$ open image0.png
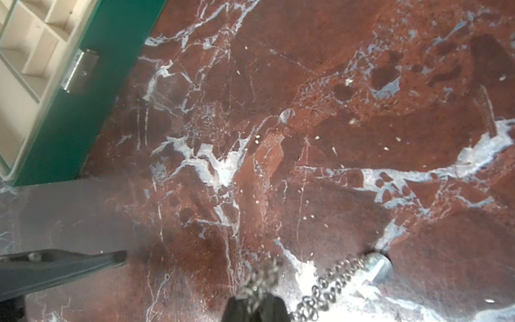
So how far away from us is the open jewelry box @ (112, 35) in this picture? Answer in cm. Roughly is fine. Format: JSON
{"answer_cm": 25}
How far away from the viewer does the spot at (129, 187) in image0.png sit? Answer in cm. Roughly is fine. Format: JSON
{"answer_cm": 30}
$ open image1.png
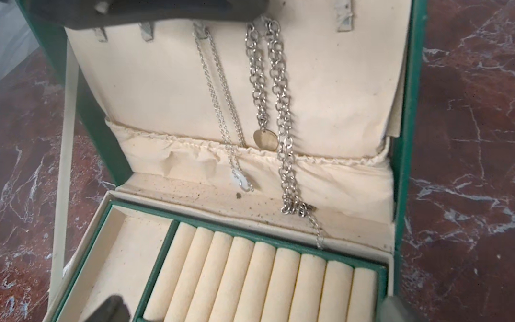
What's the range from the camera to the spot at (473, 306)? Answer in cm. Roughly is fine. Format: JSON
{"answer_cm": 23}
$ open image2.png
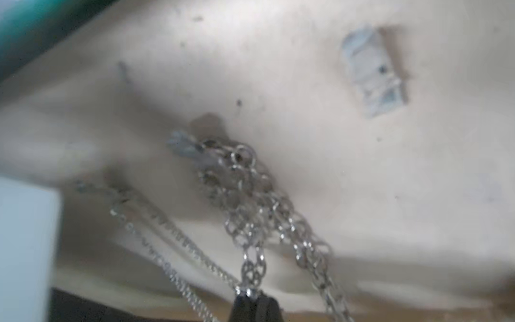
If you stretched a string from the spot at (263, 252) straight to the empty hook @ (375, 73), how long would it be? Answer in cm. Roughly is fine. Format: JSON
{"answer_cm": 7}
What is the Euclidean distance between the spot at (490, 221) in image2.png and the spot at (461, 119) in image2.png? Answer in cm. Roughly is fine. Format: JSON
{"answer_cm": 3}
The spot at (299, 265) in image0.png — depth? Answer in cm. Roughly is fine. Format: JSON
{"answer_cm": 24}
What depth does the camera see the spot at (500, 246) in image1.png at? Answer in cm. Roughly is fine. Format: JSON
{"answer_cm": 24}
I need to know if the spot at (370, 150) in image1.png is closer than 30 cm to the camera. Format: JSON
{"answer": true}
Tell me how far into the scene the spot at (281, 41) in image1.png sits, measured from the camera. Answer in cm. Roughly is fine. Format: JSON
{"answer_cm": 17}
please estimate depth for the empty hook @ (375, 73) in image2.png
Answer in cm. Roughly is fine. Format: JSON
{"answer_cm": 6}
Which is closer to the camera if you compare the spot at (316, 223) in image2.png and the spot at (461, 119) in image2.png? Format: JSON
{"answer": "spot at (461, 119) in image2.png"}
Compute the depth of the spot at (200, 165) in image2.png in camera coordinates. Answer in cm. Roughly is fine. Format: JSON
{"answer_cm": 9}
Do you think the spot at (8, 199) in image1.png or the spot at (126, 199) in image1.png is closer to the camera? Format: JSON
{"answer": "spot at (126, 199) in image1.png"}
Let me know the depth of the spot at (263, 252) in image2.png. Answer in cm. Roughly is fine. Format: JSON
{"answer_cm": 11}
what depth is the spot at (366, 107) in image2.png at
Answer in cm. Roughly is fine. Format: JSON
{"answer_cm": 6}
